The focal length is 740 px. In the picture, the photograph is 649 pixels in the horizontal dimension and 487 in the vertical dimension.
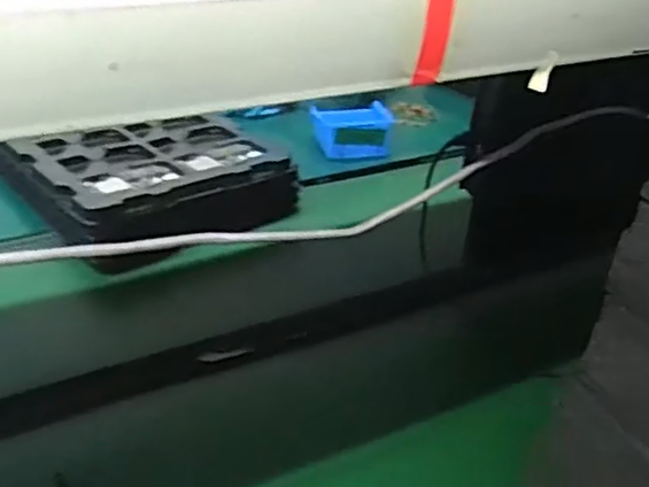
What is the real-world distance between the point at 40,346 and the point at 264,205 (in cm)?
37.4

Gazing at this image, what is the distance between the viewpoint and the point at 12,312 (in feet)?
3.356

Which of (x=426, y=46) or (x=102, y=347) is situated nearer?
(x=426, y=46)

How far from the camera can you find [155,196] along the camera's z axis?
38.68 inches

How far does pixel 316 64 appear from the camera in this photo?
0.338 metres

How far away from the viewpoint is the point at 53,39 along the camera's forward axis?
273 mm

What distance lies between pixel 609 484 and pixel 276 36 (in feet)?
1.366

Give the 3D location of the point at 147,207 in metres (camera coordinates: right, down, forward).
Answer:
(-0.231, -0.047, 0.968)

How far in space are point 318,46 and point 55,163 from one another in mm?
822

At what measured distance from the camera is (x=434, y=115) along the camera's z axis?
1.497 m

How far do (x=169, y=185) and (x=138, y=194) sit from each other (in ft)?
0.176

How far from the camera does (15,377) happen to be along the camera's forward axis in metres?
1.044

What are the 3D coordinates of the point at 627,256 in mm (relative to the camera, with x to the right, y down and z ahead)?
(208, 9, 506)

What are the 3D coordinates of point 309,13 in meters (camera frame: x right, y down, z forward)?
(-0.007, -0.102, 0.328)

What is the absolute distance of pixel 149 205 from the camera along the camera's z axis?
3.191ft

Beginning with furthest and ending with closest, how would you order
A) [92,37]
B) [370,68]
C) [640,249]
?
[640,249] → [370,68] → [92,37]

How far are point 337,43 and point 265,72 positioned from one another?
0.123 ft

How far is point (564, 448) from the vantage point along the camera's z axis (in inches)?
22.89

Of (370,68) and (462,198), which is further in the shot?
(462,198)

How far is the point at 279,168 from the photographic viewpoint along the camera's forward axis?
108.3 cm

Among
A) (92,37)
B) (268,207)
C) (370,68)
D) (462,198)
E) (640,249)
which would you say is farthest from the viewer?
(268,207)

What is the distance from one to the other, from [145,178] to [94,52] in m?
0.761

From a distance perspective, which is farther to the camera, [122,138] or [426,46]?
[122,138]
